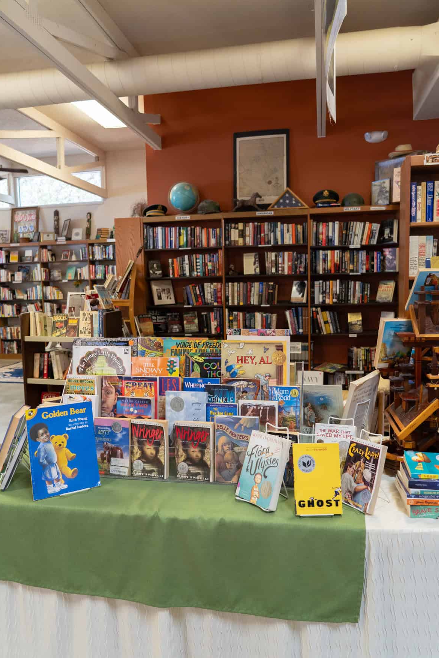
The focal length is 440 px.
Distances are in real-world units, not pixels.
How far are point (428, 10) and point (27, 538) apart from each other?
195 inches

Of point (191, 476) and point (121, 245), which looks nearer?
point (191, 476)

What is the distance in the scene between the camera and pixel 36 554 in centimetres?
144

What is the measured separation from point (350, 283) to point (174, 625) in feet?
13.0

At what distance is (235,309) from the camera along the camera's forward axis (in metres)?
5.15

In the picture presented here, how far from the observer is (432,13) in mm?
3906

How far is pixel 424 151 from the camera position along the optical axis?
434cm

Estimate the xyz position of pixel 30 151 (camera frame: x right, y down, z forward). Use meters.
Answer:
(-3.48, -3.27, 8.03)

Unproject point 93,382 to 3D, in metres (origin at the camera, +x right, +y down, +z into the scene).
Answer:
(-0.52, 0.22, 1.81)

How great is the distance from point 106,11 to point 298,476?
417cm

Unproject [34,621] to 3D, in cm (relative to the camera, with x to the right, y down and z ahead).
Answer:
(-62, 98, 147)

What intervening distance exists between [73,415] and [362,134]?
4.55 meters

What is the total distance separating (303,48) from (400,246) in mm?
1863

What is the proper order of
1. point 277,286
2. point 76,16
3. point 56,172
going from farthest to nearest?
point 56,172 > point 277,286 > point 76,16

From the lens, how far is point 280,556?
1.30 meters

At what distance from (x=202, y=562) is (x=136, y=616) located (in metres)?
0.30

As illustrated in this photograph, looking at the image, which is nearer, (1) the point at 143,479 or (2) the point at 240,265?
(1) the point at 143,479

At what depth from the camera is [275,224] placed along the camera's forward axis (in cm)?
482

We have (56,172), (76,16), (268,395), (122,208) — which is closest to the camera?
(268,395)

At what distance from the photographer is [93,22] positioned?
380 centimetres

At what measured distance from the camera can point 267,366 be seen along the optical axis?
180 cm

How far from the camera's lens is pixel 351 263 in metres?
4.67
